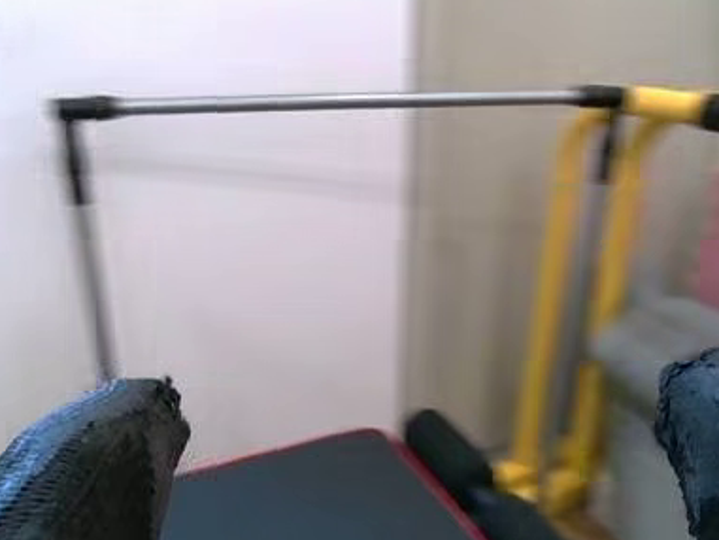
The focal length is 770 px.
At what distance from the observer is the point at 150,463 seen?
89mm

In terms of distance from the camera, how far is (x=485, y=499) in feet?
2.24

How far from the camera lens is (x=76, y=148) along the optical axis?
2.703 feet

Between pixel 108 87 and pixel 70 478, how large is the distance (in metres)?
0.90

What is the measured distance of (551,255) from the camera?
1219 mm

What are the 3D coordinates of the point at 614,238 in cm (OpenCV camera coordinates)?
(37.7, -4.5, 115.4)

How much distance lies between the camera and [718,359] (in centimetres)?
9.4

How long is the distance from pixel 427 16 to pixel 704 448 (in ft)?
3.33

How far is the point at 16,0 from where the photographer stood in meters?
0.84

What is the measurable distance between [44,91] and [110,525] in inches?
35.28

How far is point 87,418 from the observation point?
8.2 centimetres

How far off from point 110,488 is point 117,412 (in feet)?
0.03

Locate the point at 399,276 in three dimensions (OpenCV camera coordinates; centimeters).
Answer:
(5.8, 1.1, 114.5)

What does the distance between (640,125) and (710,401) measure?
1.06m

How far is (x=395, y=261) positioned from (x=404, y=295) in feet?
0.20

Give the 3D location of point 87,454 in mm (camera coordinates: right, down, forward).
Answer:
(-27, 19, 76)

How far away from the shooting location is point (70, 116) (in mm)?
815

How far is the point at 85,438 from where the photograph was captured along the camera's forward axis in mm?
77
